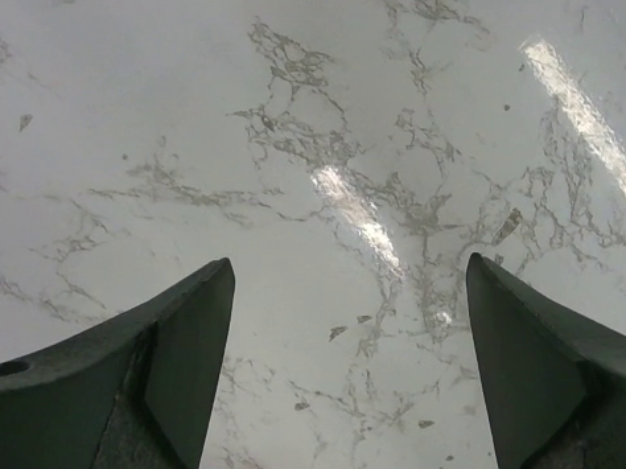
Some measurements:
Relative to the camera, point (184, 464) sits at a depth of 0.11 m.
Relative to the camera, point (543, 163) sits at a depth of 0.29 m.
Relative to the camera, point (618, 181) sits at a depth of 0.29 m.
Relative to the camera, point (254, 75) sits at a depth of 0.29 m.
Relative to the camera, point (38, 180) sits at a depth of 0.33 m.
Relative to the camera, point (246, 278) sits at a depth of 0.33 m.
